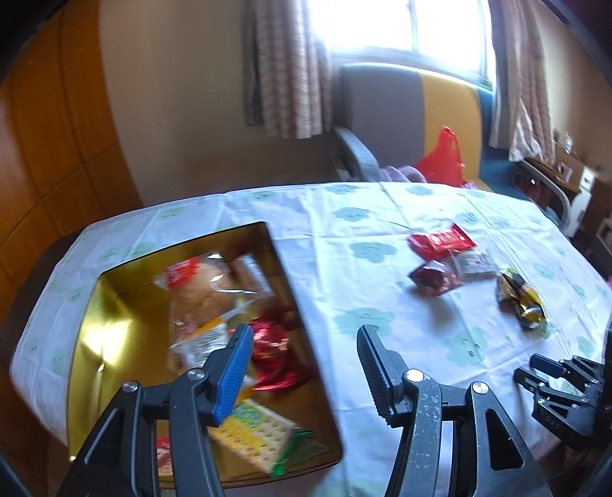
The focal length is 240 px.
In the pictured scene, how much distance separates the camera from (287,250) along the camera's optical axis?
0.339 meters

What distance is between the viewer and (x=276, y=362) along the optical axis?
19.5 cm

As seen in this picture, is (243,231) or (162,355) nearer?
(162,355)

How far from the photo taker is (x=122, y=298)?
11.45 inches

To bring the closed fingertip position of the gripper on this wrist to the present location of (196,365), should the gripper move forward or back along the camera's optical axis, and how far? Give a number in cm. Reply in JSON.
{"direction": "forward", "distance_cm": 3.4}

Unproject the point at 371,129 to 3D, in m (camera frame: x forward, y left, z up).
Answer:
(0.921, -0.317, 0.636)

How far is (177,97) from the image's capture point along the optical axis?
3.222ft

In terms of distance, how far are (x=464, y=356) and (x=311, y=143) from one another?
132.3 centimetres

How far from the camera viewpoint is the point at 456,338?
0.219 m

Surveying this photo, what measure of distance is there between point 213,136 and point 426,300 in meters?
1.421

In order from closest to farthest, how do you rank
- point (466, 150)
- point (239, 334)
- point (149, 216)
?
point (239, 334), point (149, 216), point (466, 150)

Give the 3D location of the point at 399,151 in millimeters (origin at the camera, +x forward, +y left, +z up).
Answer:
(973, -464, 559)

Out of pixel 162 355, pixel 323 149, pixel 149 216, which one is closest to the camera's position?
pixel 162 355

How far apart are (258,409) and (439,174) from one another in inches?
32.94

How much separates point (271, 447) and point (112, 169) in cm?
176.8

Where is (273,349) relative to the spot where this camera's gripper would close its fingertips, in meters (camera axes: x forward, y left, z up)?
(0.070, 0.027, -0.040)

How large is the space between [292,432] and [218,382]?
0.117 m

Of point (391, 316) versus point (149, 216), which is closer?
point (391, 316)

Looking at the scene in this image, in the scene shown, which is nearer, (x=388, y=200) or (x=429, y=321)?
(x=429, y=321)

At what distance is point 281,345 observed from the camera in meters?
0.204

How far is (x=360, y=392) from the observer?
190 millimetres

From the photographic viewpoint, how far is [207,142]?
47.49 inches

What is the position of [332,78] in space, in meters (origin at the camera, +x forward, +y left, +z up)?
(0.875, -0.145, 0.921)

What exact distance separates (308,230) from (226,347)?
29.0 cm

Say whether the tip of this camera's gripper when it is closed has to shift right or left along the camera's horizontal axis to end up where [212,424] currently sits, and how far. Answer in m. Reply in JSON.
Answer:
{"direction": "left", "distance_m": 0.031}

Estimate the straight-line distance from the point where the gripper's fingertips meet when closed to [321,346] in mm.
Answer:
111

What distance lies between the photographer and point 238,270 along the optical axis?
279mm
